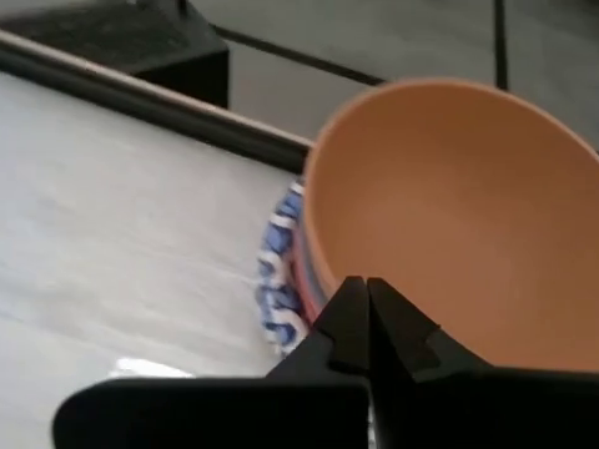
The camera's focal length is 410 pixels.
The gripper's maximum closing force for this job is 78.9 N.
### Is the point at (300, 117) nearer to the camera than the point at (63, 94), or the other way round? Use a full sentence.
Checking the point at (63, 94) against the point at (300, 117), the one with less depth is the point at (63, 94).

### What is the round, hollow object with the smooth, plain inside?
A bowl

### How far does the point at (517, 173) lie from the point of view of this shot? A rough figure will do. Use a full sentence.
The estimated depth of the point at (517, 173) from the camera is 208mm.

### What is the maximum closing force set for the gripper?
78.9 N

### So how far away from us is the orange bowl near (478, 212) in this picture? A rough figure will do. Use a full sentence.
Along the camera's viewing axis, the orange bowl near (478, 212) is 223mm out.

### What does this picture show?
A blurry close-up of an orange bowl on a blue and white patterned item at the edge of a pale surface, with a dark gripper in the foreground.

